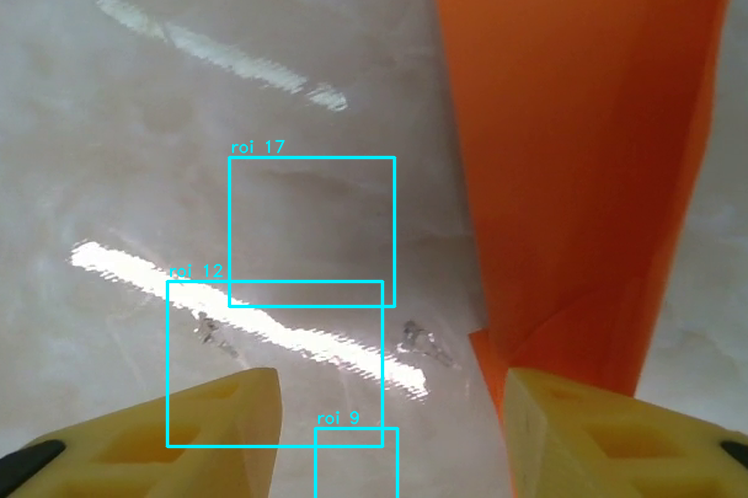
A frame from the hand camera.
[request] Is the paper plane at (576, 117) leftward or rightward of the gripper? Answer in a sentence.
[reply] Horizontally, the paper plane at (576, 117) is offset from the gripper to the right.
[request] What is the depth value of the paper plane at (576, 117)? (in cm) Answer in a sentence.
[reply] The scene depth at the paper plane at (576, 117) is 10.8 cm.
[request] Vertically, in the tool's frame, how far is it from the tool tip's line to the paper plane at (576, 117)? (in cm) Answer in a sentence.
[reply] For the arm to point straight at the paper plane at (576, 117), its up/down shift in the gripper's own frame is 4.4 cm up.
